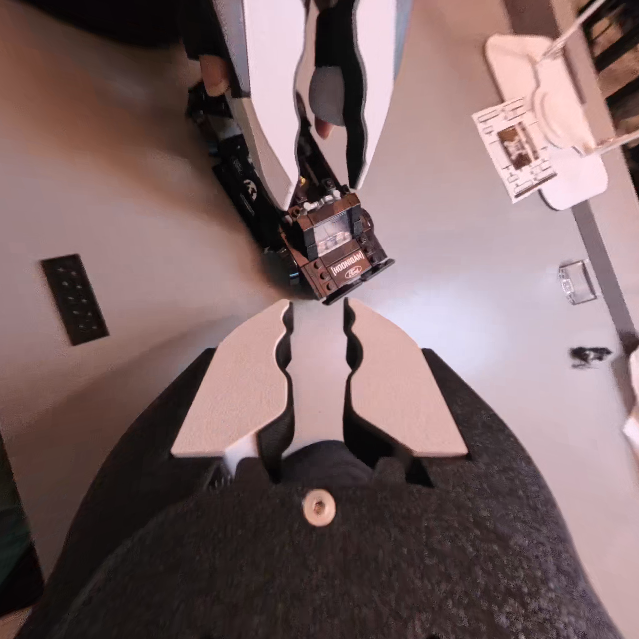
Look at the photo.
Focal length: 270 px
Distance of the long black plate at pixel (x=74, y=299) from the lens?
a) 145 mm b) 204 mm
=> a) 145 mm
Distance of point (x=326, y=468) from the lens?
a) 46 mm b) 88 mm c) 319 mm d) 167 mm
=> d) 167 mm
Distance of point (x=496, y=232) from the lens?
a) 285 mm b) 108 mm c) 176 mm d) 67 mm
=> a) 285 mm
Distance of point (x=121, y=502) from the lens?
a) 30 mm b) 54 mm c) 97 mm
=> b) 54 mm
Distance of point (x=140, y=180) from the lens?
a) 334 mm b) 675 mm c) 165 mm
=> c) 165 mm
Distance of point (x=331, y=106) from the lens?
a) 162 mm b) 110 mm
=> a) 162 mm
